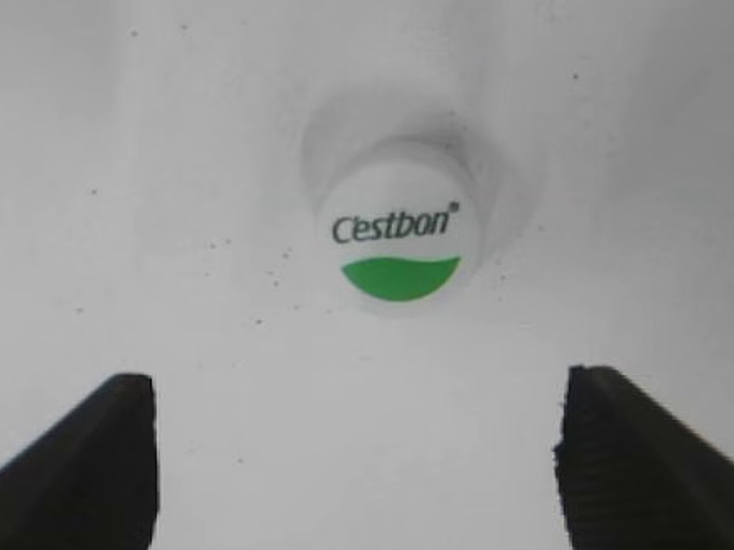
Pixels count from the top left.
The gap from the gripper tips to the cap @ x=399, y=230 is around 3.2 cm.
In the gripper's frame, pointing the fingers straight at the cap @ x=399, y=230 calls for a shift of 0.7 cm to the right and 2.4 cm up.
